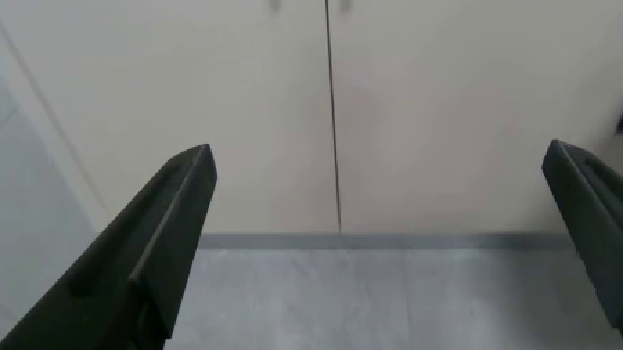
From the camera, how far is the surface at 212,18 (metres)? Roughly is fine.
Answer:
0.57 m
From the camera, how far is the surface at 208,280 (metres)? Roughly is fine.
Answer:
0.94 m
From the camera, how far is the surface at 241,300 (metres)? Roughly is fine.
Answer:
0.90 m
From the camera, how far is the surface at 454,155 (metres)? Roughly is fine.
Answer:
0.70 m
